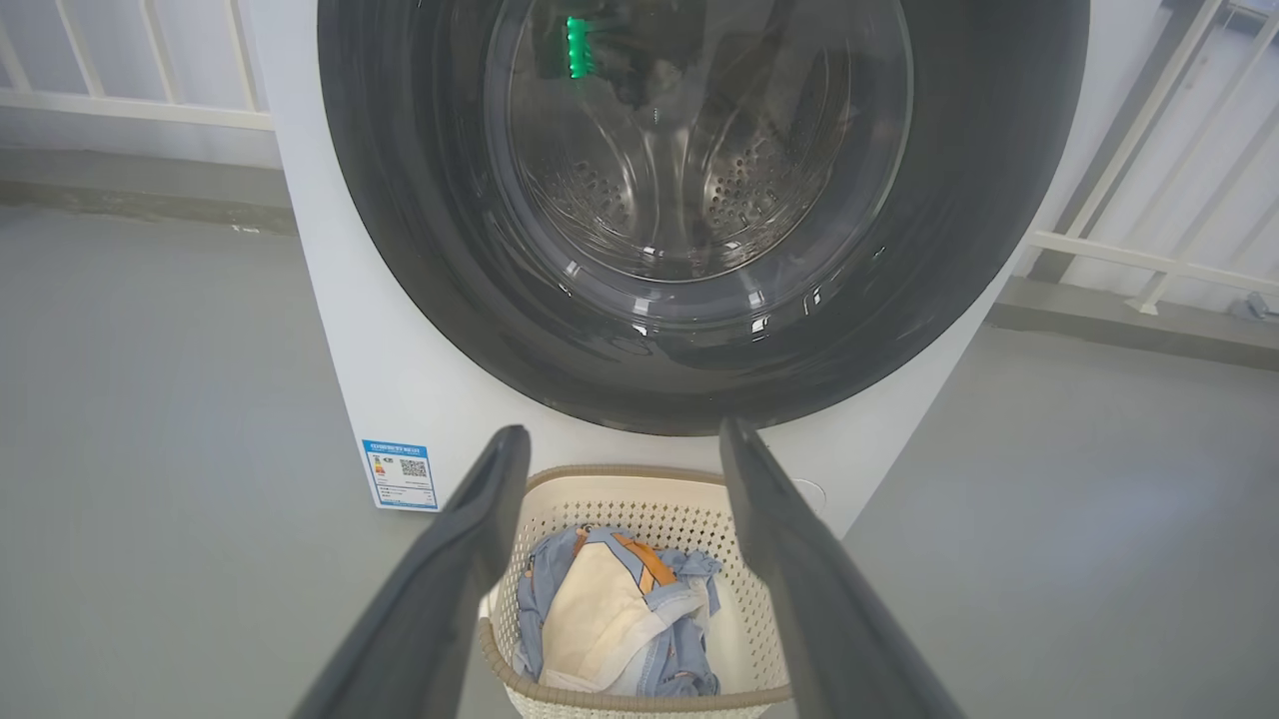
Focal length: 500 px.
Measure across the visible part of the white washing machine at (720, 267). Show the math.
True size ≈ 52.2 cm
Endpoints: (309, 267), (1007, 267)
Size in pixels = 1007 − 309 = 698 px
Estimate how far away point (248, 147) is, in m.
1.127
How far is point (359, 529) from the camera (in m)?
0.547
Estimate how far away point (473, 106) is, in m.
0.329
